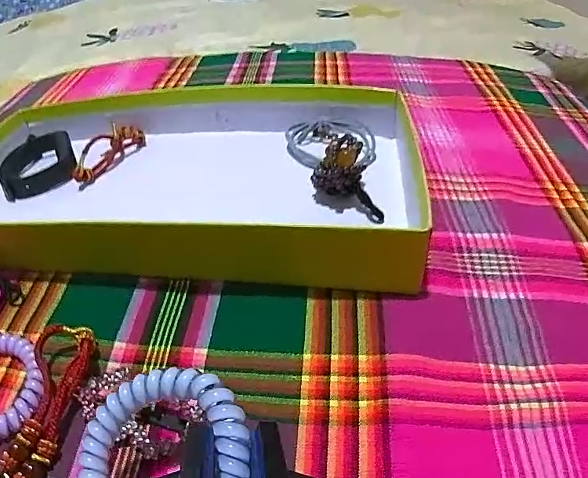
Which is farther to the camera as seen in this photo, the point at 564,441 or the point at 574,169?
the point at 574,169

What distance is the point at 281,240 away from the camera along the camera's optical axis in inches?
7.37

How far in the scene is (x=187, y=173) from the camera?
27.9 centimetres

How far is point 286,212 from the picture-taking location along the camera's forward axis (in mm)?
244

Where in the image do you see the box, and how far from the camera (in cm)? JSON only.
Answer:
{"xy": [168, 261], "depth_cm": 20.1}

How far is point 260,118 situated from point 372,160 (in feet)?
0.266

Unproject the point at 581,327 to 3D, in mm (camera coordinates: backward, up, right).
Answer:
(-185, -33, 129)

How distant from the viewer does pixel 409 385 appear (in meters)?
0.164

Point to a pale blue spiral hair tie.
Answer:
[145, 395]

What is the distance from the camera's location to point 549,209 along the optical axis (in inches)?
9.91

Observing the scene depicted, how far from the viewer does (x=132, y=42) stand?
84.3 centimetres

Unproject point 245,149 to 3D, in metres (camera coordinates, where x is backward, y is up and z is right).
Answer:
(-0.299, 0.056, -0.029)

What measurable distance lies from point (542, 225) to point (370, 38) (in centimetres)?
63.4

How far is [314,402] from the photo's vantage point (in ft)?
0.528

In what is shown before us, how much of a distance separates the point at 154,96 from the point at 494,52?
655 millimetres

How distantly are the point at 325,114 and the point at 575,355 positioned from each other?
0.206 m

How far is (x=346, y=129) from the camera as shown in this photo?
0.298 m

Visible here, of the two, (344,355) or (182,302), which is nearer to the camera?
(344,355)

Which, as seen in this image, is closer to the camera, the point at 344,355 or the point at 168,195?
the point at 344,355
